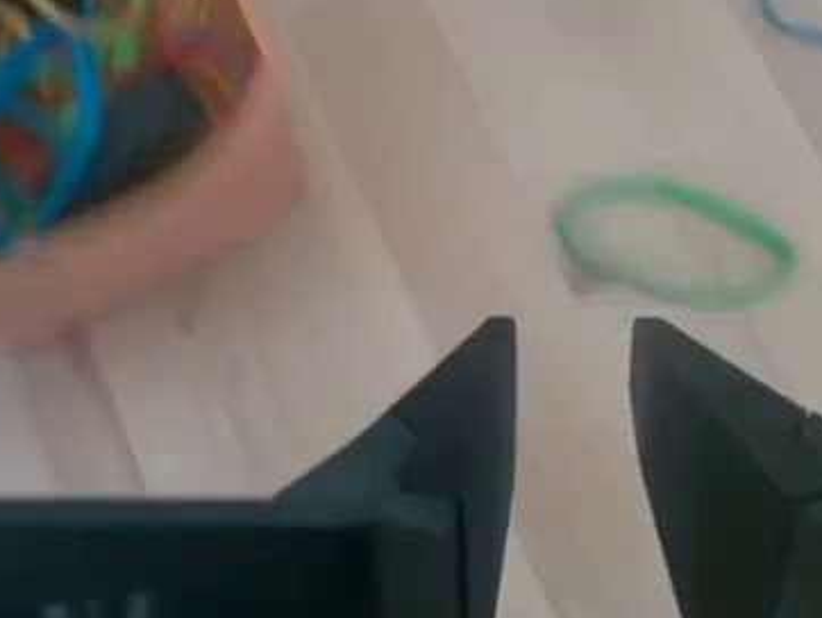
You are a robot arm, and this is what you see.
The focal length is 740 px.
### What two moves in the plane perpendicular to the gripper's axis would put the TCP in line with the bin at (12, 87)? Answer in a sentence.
The sideways and vertical offset from the gripper's axis to the bin at (12, 87) is 5.9 inches to the left and 0.9 inches up.

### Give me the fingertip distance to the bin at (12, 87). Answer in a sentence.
From the fingertips, the distance to the bin at (12, 87) comes to 7.5 inches.

